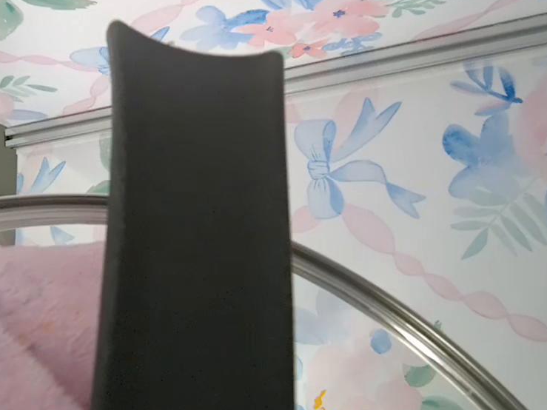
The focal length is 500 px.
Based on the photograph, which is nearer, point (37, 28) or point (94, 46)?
point (37, 28)

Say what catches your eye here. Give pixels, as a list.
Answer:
- lid handle (195, 304)

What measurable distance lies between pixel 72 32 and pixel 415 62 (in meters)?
0.466

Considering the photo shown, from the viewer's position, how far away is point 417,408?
69.6cm

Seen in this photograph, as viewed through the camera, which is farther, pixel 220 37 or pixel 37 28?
pixel 220 37

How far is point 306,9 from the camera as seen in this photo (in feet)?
1.972

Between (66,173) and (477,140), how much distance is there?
2.145ft

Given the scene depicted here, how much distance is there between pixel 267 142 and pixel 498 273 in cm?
69.3

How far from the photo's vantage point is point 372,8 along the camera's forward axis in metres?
0.618

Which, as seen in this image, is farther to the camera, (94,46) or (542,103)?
(542,103)

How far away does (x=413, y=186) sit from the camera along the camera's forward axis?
0.746 metres

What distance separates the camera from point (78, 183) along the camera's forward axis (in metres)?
0.835

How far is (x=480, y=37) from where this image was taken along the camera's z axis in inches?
28.21

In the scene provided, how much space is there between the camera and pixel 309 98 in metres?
0.786

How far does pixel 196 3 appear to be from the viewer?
0.552 metres

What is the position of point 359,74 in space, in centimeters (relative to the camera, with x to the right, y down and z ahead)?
(11.4, -17.6, 75.0)

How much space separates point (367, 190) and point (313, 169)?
8.4 cm

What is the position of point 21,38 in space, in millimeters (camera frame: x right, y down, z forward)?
(-315, -194, 574)
